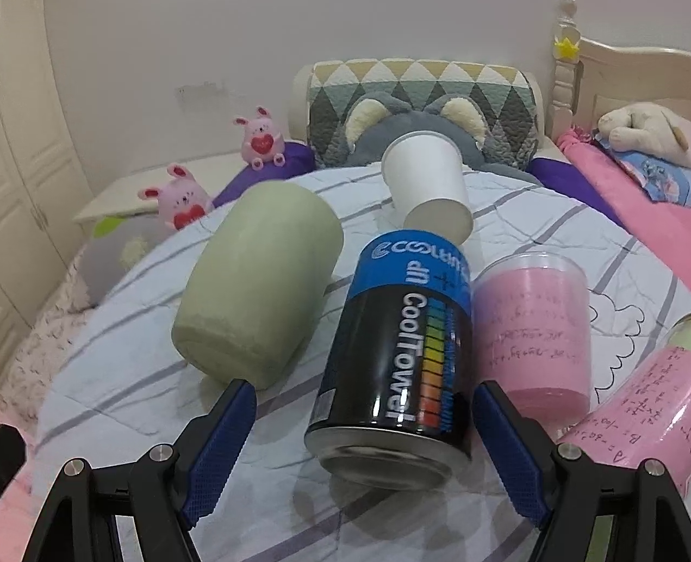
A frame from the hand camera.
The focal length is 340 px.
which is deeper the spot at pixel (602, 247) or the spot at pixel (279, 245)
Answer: spot at pixel (602, 247)
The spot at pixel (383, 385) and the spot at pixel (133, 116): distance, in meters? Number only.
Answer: 1.646
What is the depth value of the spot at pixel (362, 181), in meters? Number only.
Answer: 0.346
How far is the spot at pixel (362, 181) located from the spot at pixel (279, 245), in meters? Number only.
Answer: 0.201
